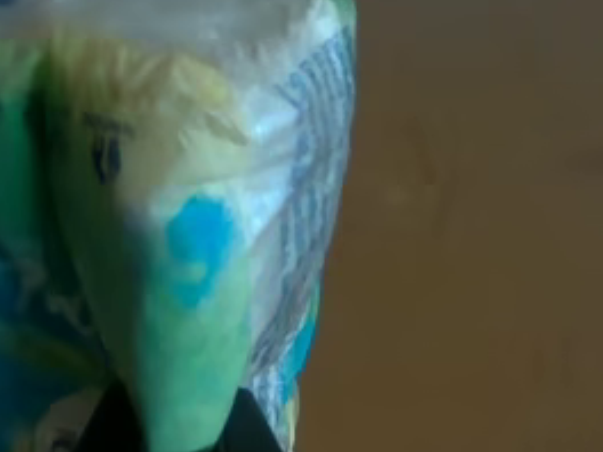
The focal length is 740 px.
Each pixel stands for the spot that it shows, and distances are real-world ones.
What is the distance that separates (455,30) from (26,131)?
0.522 feet

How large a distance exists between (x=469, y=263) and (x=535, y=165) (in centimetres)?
4.6

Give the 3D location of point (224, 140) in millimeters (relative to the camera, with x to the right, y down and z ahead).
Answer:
(-7, -8, 71)

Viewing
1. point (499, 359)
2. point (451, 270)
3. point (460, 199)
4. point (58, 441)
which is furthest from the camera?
point (499, 359)

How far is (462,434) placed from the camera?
326 mm

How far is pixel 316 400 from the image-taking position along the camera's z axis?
338mm

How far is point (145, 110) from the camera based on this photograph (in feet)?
0.226

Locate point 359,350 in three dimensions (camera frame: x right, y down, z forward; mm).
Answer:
(22, 49, 308)

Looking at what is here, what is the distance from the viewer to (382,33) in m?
0.216

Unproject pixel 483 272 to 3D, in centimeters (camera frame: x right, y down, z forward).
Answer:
(6.0, 1.5, 26.5)

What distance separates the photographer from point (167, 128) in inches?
2.72

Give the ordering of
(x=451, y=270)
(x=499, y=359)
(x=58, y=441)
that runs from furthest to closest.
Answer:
(x=499, y=359) > (x=451, y=270) > (x=58, y=441)

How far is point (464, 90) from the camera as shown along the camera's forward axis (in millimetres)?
221

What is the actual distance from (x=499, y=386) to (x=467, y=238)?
7.4cm

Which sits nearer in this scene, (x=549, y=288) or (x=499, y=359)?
(x=549, y=288)

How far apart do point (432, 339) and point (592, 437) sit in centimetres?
7.1

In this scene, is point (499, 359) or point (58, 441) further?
point (499, 359)

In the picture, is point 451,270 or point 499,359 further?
point 499,359

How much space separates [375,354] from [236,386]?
23.0 centimetres

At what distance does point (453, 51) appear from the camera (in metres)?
0.214

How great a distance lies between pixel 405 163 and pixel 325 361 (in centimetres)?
10.9

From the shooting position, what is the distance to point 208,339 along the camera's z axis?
0.076 metres

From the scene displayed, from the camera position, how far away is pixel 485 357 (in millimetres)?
292
